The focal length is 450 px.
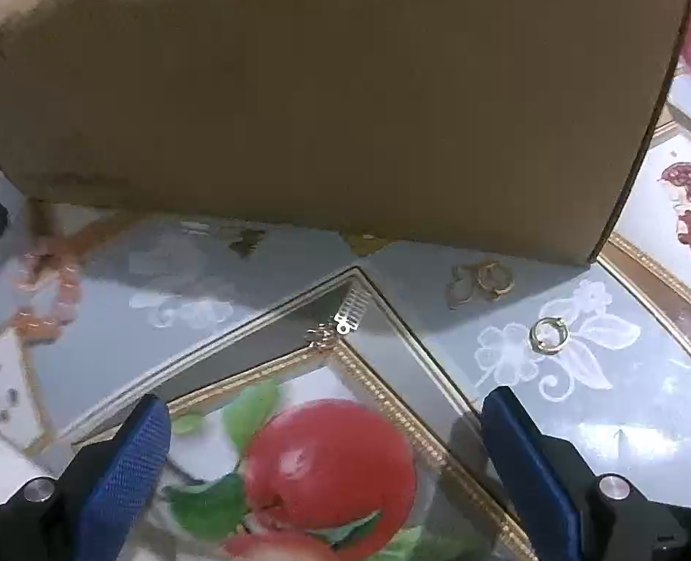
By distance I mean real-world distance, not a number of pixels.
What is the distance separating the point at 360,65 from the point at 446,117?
0.087 feet

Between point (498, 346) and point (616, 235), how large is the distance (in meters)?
0.071

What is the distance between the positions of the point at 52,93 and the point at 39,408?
12.5 cm

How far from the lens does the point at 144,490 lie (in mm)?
92

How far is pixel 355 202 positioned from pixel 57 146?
0.135 metres

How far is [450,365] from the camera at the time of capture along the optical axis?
134 millimetres

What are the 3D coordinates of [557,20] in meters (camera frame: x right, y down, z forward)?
(0.047, -0.057, 0.078)

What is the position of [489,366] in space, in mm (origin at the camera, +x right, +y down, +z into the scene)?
(45, 26, 132)

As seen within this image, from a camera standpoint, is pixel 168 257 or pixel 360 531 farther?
pixel 168 257

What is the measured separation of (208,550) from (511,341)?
4.59 inches

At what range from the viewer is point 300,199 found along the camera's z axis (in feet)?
0.515

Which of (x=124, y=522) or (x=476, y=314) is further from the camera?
(x=476, y=314)

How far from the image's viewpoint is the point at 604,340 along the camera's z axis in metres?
0.130

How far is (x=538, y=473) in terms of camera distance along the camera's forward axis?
0.267ft

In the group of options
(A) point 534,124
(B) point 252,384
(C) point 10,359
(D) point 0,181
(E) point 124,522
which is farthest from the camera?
(D) point 0,181

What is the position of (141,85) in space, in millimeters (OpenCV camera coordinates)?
(-65, -63, 124)

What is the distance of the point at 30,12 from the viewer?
0.099 m

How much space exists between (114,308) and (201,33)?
4.42 inches

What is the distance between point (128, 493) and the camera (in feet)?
0.274

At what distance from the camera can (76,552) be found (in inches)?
2.28

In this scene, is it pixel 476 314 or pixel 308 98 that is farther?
pixel 476 314

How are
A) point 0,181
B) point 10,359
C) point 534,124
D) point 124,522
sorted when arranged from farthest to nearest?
1. point 0,181
2. point 10,359
3. point 534,124
4. point 124,522

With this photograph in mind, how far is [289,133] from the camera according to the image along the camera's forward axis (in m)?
0.130
